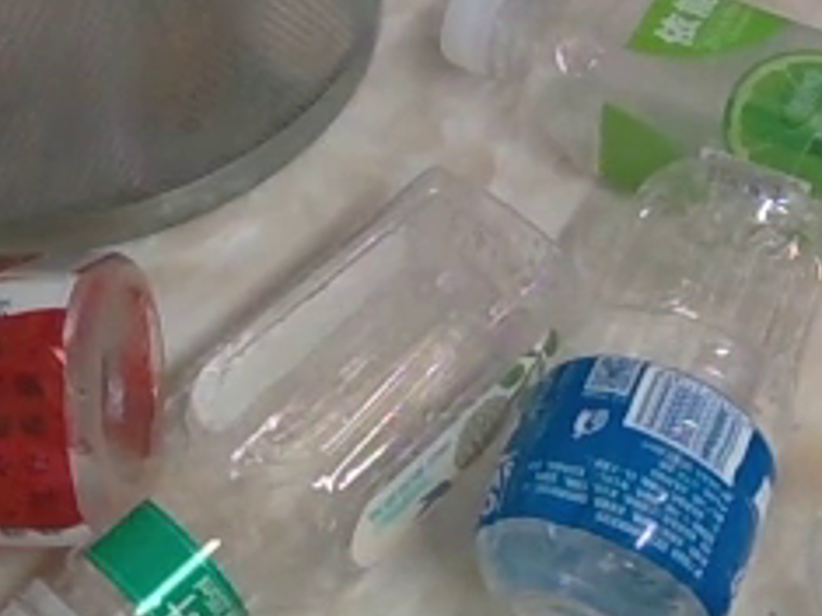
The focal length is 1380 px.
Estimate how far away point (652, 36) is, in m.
0.421
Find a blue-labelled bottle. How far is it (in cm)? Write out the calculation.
Location: (620, 526)
Edges: (512, 438), (763, 512)
Size in the image = √((763 - 512)² + (512 - 438)²) = 262 px
Actual size ≈ 6.2 cm
Distance from the camera = focal length × actual size / size in the image = 1380 × 6.2 / 262 = 32.7 cm
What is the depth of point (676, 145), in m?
0.409
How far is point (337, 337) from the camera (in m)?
0.348
